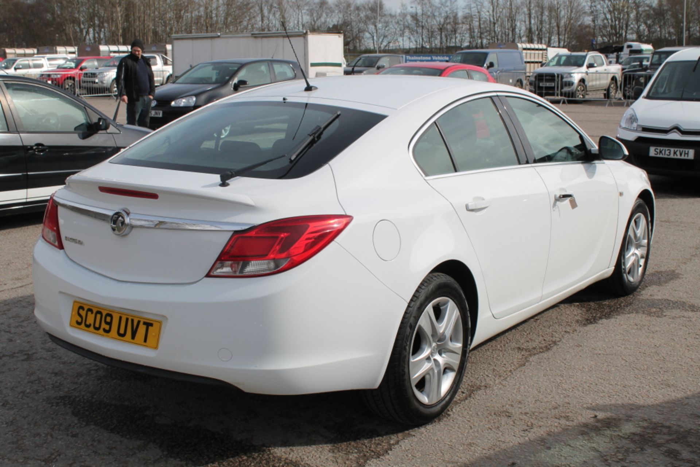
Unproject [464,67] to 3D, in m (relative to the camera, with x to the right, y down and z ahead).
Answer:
(2.26, -3.28, 14.36)

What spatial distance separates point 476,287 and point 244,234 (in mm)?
1266

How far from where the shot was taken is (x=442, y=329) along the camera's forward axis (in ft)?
10.7

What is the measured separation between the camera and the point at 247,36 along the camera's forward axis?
27188 mm

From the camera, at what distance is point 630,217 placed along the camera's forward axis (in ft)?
16.4

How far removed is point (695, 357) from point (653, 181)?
290 inches

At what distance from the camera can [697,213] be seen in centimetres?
830

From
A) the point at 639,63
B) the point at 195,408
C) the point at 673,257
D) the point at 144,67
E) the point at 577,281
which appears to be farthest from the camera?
the point at 639,63

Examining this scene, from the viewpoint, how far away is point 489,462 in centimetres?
290

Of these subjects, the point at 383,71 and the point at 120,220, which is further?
the point at 383,71

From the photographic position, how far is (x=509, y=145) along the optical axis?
393 centimetres

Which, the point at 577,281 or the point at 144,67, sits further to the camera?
the point at 144,67

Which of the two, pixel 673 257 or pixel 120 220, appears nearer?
pixel 120 220

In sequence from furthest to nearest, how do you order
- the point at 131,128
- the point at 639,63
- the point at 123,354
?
the point at 639,63
the point at 131,128
the point at 123,354

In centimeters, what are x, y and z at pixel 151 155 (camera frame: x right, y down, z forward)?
(-93, -36, 340)

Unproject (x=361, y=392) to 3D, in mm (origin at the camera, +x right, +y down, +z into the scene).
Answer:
(48, 663, 3045)

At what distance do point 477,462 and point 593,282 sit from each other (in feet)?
7.04

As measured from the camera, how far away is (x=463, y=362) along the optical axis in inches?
134

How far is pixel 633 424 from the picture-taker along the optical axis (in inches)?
127

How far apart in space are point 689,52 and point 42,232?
10101 mm

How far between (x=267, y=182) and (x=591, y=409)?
6.05 feet

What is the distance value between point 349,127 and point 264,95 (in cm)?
81

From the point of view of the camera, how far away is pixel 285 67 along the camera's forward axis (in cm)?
1742
